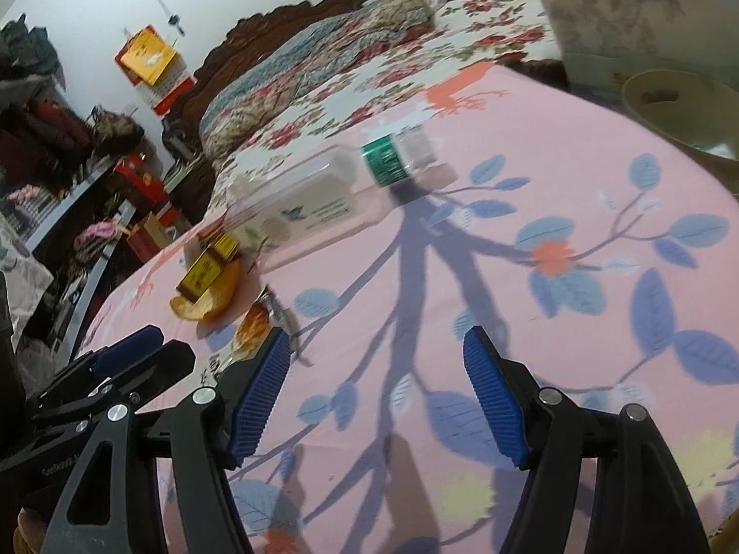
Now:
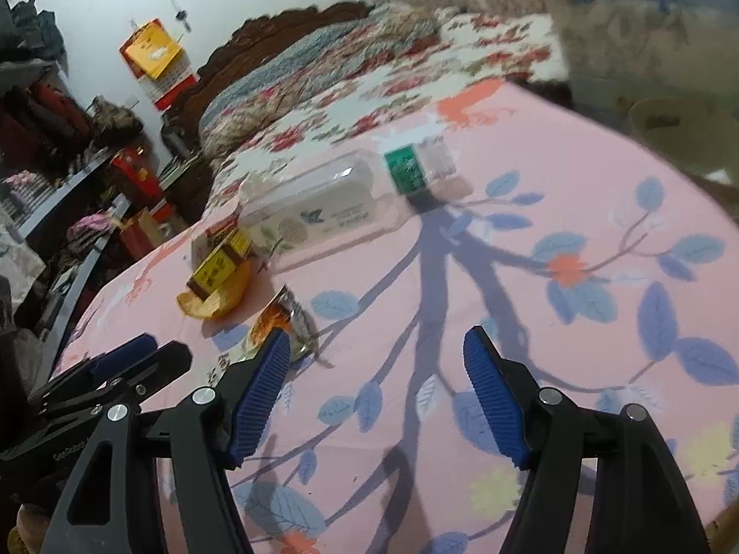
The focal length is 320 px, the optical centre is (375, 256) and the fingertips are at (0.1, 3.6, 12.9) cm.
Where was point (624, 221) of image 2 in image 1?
[616, 203]
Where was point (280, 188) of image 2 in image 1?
[264, 187]
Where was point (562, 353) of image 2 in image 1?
[545, 350]
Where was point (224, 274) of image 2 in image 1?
[211, 276]
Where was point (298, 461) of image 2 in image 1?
[279, 460]
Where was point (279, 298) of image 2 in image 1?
[260, 298]
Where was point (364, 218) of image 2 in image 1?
[345, 212]
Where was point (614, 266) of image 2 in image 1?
[604, 252]
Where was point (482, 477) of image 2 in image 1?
[454, 481]
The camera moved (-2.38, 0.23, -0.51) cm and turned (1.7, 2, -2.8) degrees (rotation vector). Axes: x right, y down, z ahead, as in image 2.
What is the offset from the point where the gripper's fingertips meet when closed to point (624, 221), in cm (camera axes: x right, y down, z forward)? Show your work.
In image 1: (616, 203)
Lens distortion: too large to triangulate
Estimated depth: about 17.9 cm
Right of the camera: about 18.1 cm
Down from the camera: about -2.6 cm
Offset = (right, down, depth) - fingertips = (18.1, -2.6, 17.9) - (0.1, 3.6, 12.9) = (18.0, -6.2, 5.0) cm
Between the fingers? no
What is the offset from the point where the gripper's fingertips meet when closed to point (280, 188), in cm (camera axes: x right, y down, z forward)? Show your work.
In image 1: (264, 187)
Lens distortion: too large to triangulate
Estimated depth: about 29.2 cm
Right of the camera: about -9.1 cm
Down from the camera: about -6.6 cm
Offset = (right, down, depth) - fingertips = (-9.1, -6.6, 29.2) - (0.1, 3.6, 12.9) = (-9.2, -10.2, 16.3) cm
Between the fingers? no
